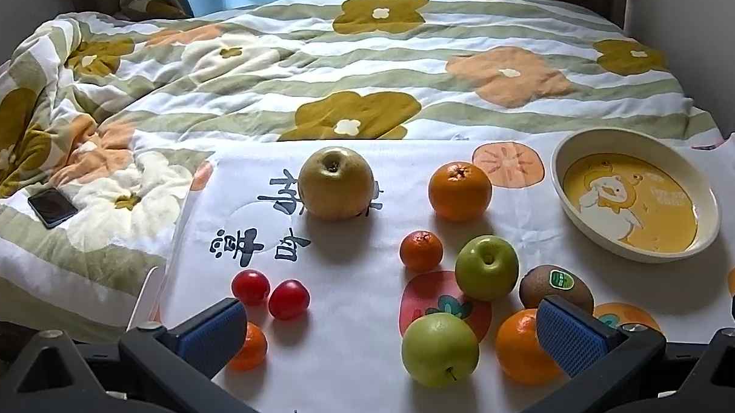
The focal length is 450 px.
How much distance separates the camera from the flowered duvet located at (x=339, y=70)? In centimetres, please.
Close to 103.4 centimetres.
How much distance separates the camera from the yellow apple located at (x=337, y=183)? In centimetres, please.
Close to 40.5 centimetres.
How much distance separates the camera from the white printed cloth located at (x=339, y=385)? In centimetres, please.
Close to 31.6 centimetres.
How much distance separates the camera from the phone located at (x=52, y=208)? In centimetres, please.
Close to 71.5 centimetres.
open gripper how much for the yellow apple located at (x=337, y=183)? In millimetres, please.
It's about 71 millimetres across.
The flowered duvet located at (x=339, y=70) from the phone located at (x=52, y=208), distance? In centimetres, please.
Estimated: 71.2 centimetres.
